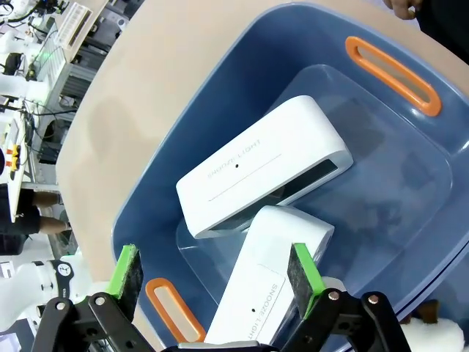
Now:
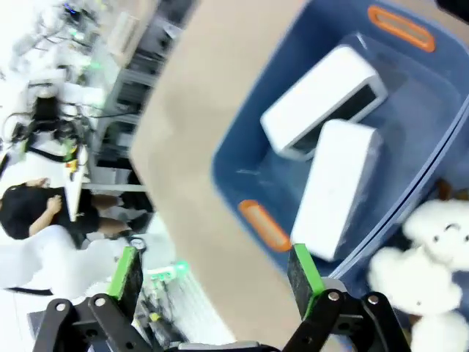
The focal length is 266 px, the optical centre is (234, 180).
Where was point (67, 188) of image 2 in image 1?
[8, 186]
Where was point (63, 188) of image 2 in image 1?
[6, 185]
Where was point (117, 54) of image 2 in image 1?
[64, 47]
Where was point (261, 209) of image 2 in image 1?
[173, 292]
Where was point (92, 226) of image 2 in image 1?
[33, 226]
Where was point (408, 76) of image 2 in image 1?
[387, 137]
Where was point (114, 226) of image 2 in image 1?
[56, 227]
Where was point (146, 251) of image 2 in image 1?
[73, 277]
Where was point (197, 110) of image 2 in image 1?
[119, 135]
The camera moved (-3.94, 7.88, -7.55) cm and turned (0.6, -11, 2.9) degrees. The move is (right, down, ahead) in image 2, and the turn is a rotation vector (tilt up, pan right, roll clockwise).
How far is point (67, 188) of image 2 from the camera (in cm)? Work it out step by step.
Same point in image 1: (8, 186)
Lens distortion: too large to triangulate
Depth ≈ 194.5 cm
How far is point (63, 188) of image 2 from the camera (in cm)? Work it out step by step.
Same point in image 1: (6, 185)
Lens distortion: too large to triangulate
Depth ≈ 197.1 cm
